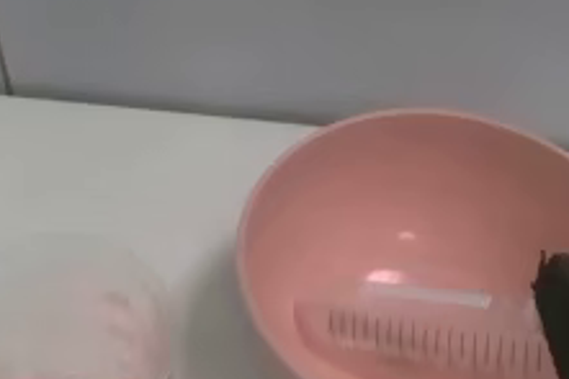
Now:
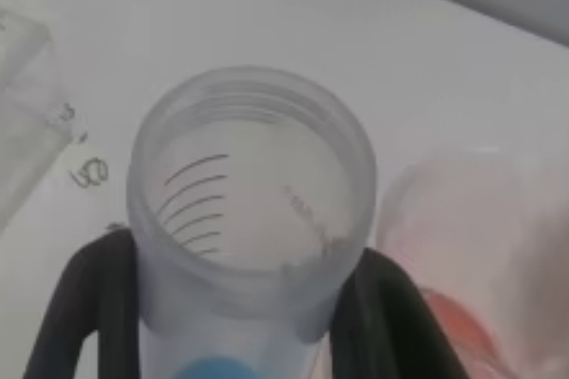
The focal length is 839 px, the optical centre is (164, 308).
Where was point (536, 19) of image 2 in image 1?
[133, 95]
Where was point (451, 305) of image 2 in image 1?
out of view
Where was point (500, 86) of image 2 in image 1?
[115, 166]
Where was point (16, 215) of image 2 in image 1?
out of view
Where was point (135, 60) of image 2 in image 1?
out of view
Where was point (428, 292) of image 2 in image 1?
out of view
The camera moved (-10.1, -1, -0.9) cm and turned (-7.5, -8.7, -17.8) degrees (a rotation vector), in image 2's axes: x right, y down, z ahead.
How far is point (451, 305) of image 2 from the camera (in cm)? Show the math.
In image 1: out of view, so can't triangulate
Depth ≈ 36.3 cm
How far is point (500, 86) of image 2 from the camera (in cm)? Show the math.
In image 1: (115, 166)
Lens distortion: small
Without the rotation = (115, 166) rotated by (7.5, 8.7, 17.8) degrees = (306, 61)
Shift in x = 306 − 500 = -194 px
Pixels from centre = 306 − 164 = 142 px
Depth = (focal length × move right − pixels from centre × move ahead) ÷ shift = (839 × (-10.1) − 142 × (-0.9)) ÷ (-194) = (-8473.9 − (-127.8)) ÷ (-194) = -8346.1 ÷ (-194) = 43.0 cm
